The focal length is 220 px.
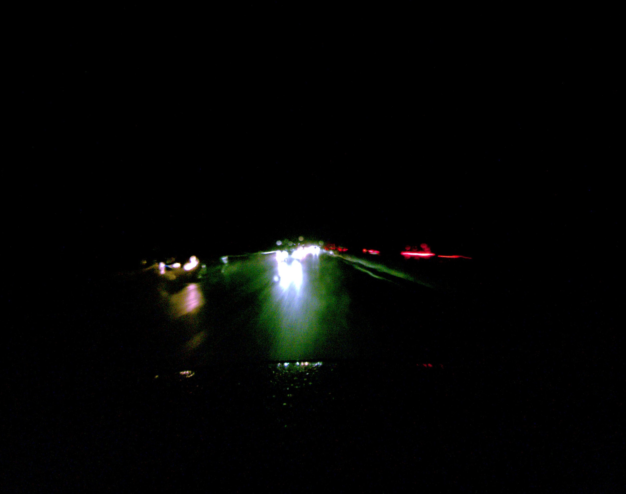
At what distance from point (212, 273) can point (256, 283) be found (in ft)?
15.3

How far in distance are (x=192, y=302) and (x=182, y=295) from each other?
1603mm

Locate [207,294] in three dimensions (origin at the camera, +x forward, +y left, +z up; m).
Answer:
(8.55, 4.16, -1.74)

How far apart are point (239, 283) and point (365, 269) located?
7.55 m

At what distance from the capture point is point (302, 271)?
50.1 feet

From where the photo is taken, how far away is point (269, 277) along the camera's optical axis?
1305 cm

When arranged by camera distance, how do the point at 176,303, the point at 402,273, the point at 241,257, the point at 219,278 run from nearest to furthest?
the point at 176,303 → the point at 402,273 → the point at 219,278 → the point at 241,257

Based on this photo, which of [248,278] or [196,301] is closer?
[196,301]

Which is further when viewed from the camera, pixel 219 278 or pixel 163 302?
pixel 219 278

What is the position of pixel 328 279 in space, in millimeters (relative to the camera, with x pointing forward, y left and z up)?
(11153, -724, -1518)

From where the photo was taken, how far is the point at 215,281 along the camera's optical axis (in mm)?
11724

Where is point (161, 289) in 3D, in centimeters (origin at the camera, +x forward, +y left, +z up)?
(1005, 696, -182)

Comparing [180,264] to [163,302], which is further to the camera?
[180,264]

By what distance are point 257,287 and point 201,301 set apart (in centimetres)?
251

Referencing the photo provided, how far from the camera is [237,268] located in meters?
19.1

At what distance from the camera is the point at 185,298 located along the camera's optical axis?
8.01 metres

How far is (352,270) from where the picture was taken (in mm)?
15467

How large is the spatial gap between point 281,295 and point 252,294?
47.3 inches

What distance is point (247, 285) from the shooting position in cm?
1007

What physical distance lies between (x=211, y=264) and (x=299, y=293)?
8105 mm

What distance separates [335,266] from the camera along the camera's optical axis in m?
18.4

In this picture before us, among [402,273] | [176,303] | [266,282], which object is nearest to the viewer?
[176,303]

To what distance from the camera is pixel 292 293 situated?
319 inches
